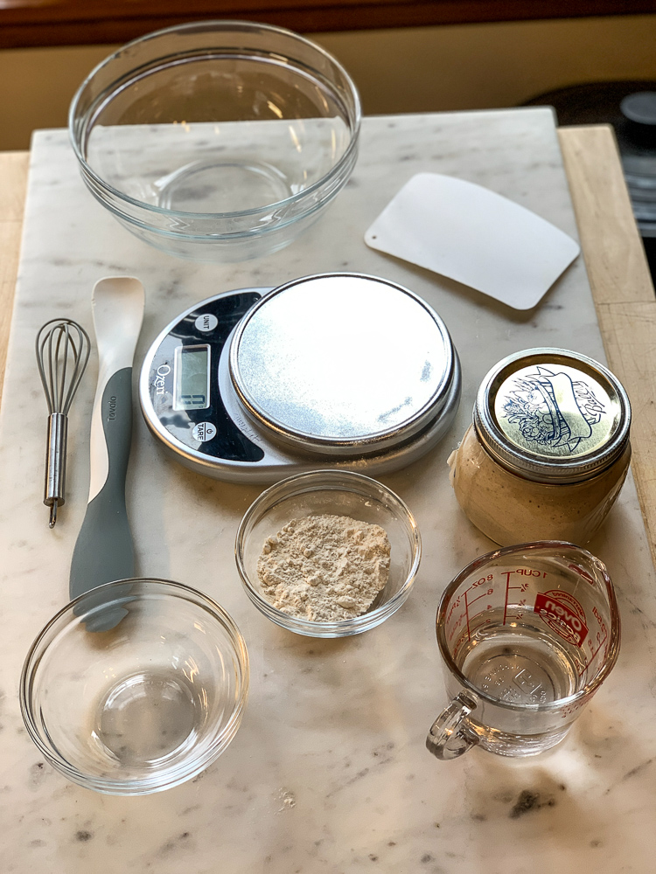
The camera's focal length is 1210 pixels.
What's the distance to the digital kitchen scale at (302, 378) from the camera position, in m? The depth of the digital kitchen scale at (302, 378) is 0.809 m.
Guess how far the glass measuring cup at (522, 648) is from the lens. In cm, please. In this image, the depth of the glass measuring cup at (522, 648) is roughly 72.6 cm.
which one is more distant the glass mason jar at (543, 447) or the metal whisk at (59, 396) Ranking the glass mason jar at (543, 447) and the metal whisk at (59, 396) by depth, the farther comes out as the metal whisk.
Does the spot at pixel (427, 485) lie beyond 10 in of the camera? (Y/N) Y
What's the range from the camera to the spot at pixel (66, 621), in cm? Measured from the camera, the spot at pixel (66, 621) is 71.9 cm away.
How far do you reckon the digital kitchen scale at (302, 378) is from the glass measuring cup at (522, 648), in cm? The glass measuring cup at (522, 648) lies at a distance from the digital kitchen scale at (302, 378) of about 22.8 cm.
